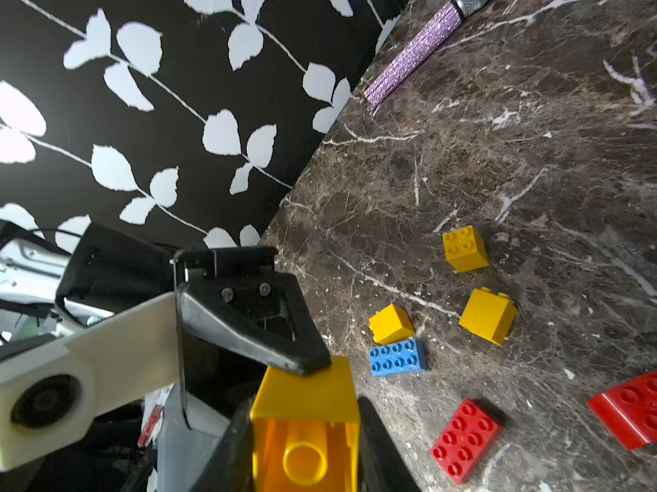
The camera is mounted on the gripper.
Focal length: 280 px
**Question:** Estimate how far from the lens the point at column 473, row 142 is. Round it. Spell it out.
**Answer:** forty-one centimetres

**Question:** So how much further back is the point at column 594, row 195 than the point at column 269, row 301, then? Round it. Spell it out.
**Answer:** fourteen centimetres

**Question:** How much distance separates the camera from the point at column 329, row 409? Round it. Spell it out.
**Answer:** eight centimetres

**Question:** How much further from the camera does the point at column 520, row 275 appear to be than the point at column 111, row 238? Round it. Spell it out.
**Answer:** twelve centimetres

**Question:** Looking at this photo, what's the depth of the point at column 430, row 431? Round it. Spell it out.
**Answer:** thirty centimetres

